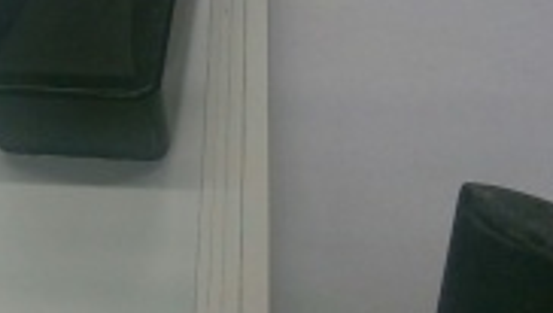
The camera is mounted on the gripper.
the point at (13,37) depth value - 160 mm.
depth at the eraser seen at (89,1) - 168 mm.
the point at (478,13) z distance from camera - 225 mm.
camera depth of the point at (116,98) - 154 mm.
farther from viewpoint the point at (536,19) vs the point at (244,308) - The point at (536,19).
